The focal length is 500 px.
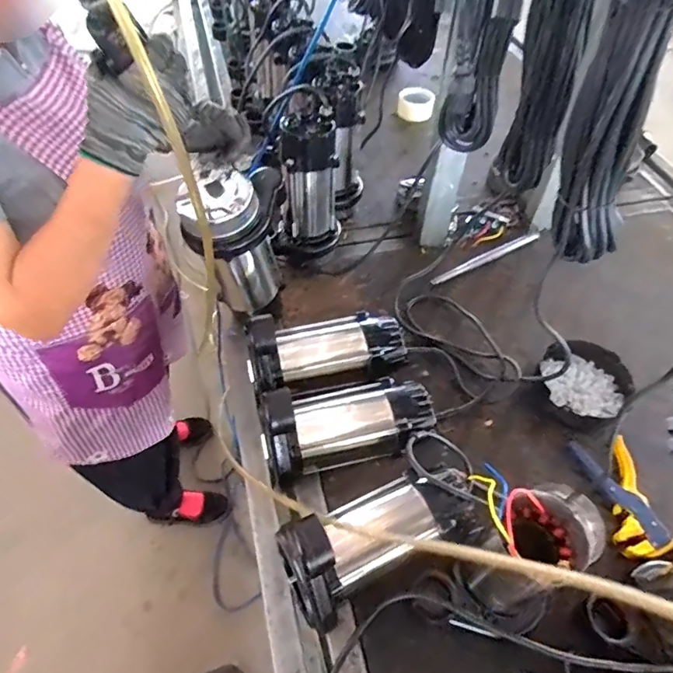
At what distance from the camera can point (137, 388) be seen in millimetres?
886

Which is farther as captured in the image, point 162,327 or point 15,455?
point 15,455

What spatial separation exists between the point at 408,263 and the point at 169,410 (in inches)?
22.63

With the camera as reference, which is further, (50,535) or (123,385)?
(50,535)

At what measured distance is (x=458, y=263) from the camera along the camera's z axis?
967 mm

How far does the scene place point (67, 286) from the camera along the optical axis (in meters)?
0.568

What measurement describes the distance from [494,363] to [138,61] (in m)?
0.661

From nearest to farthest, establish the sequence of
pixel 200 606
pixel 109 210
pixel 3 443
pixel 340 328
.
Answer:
pixel 109 210 < pixel 340 328 < pixel 200 606 < pixel 3 443

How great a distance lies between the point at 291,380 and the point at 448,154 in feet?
1.517

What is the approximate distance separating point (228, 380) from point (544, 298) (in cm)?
71.7

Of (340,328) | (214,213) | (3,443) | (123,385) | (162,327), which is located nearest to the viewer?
(214,213)

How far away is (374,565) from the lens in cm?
56.8

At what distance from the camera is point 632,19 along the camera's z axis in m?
0.355

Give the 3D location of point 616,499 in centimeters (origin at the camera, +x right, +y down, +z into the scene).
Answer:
(38.8, 22.5, 68.5)

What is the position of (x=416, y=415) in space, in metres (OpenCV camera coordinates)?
(0.109, 0.107, 0.671)

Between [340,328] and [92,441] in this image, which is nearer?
[340,328]

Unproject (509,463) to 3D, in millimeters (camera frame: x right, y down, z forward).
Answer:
(261, 192, 746)

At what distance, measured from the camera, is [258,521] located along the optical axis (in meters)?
0.654

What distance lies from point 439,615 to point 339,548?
0.144m

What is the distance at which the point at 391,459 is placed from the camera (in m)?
0.718

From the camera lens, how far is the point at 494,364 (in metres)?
0.810

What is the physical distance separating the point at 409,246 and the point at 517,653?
0.706m

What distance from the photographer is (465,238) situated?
1.010 m
